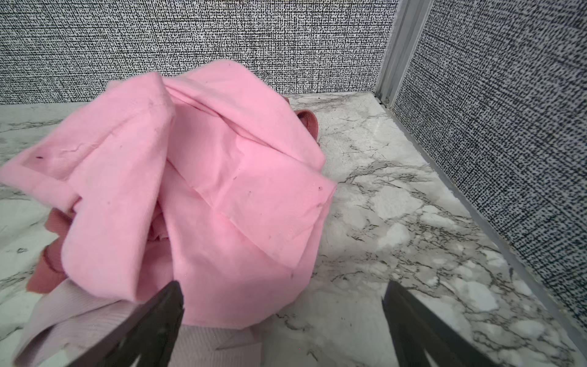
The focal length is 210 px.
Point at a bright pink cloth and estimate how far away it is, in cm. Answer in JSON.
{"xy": [198, 142], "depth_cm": 15.7}
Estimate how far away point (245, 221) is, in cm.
15.1
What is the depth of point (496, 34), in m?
0.249
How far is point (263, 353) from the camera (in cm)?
14.3
